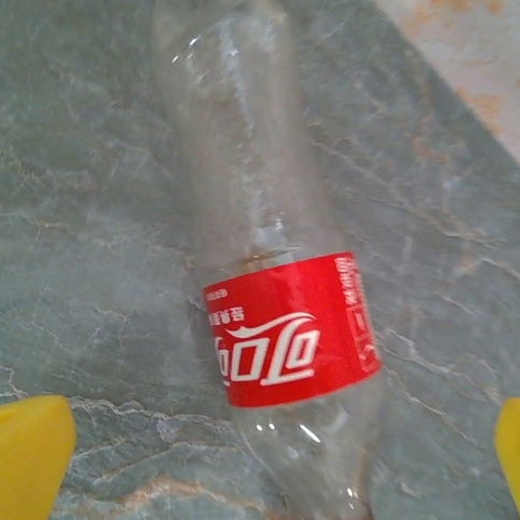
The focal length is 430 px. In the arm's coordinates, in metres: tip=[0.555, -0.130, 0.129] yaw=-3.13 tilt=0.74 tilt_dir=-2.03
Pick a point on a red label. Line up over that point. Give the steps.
Red label: at (288, 345)
Spot straight below the gripper: (218, 390)
Offset right in the image ≈ 0.017 m
Offset up in the image ≈ 0.015 m
Image right, in the arm's axes = (cos(yaw), sin(yaw)) = (cos(-3.13), sin(-3.13)) = (-1.000, -0.012)
Image up, in the arm's axes = (-sin(yaw), cos(yaw)) = (0.012, -1.000)
Move = offset right · image right + offset up · image up = 0.017 · (-1.000, -0.012) + 0.015 · (0.012, -1.000) = (-0.017, -0.015) m
New position = tip + move = (0.555, -0.130) + (-0.017, -0.015) = (0.538, -0.145) m
Distance to move = √((-0.017)² + (-0.015)²) = 0.023 m
Lined up before the move (within 0.02 m)? 0.023 ≥ 0.02, so no
